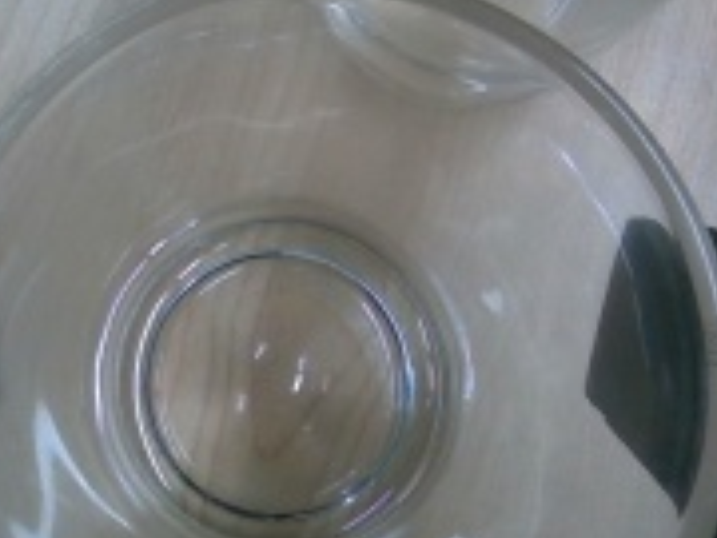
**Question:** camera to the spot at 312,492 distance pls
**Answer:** Looks like 152 millimeters.

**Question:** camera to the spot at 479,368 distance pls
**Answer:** Looks like 139 millimeters.

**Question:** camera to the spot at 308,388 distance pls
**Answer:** Looks like 156 millimeters.

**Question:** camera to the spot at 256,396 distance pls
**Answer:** Looks like 155 millimeters.

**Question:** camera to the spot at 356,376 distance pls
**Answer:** Looks like 157 millimeters.

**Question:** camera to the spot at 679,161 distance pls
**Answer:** Looks like 177 millimeters.

